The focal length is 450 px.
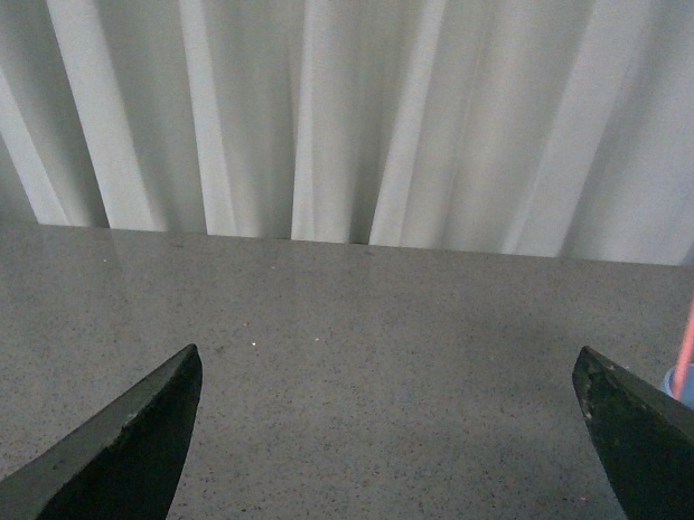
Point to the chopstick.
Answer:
(688, 341)

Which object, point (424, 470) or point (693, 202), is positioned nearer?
point (424, 470)

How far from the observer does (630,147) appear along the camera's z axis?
23.07 inches

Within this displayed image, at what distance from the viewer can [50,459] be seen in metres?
0.06

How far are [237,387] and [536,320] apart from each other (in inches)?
14.05

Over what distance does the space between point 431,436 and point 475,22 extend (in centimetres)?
44.9

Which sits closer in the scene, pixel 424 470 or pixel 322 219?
pixel 424 470

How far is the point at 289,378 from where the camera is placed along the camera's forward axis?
44.5cm

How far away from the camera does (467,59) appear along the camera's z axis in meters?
0.53

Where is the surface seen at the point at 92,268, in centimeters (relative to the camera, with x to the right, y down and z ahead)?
(-34.8, 1.2, 60.2)

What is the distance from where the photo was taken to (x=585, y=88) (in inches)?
21.06

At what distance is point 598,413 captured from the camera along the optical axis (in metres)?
0.09

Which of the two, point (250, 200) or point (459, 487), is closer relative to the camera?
point (459, 487)

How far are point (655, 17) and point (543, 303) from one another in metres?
0.35

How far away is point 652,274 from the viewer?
0.64 metres

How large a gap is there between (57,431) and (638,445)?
443mm

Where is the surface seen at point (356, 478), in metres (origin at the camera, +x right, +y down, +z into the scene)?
(0.008, 0.176, 0.355)

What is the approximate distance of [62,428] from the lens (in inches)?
15.06
